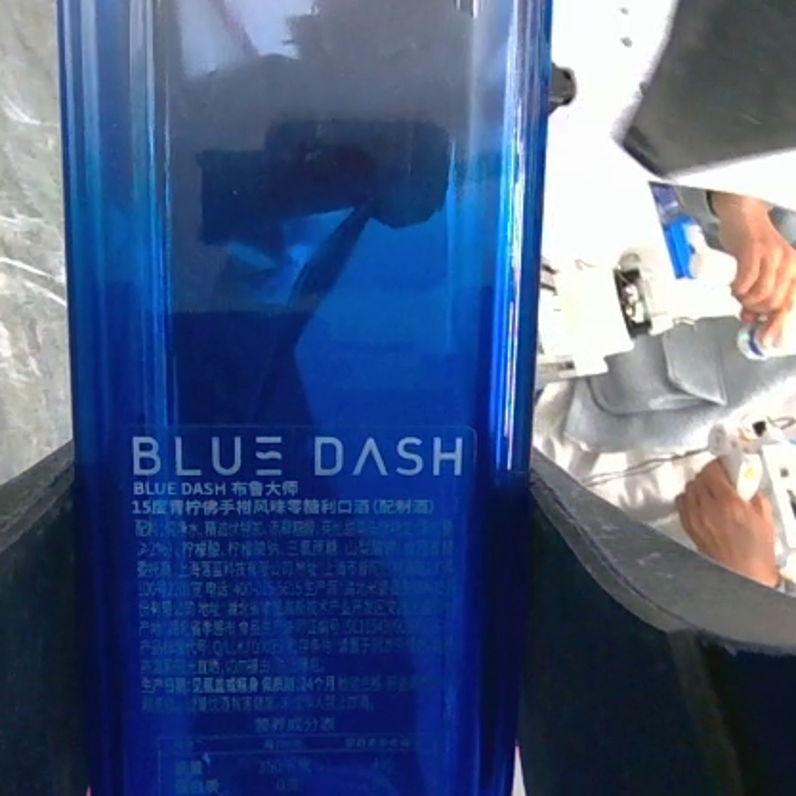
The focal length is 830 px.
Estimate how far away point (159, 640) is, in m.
0.10
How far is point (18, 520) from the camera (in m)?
0.09
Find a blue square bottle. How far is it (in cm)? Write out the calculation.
Pixel: (302, 18)
Endpoints: (71, 337), (533, 337)
Apparent span = 533 - 71 = 462 px
Physical span ~ 5.6 cm
Distance from the camera = focal length * physical span / apparent span = 830 * 5.6 / 462 = 10.1 cm
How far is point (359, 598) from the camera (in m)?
0.10
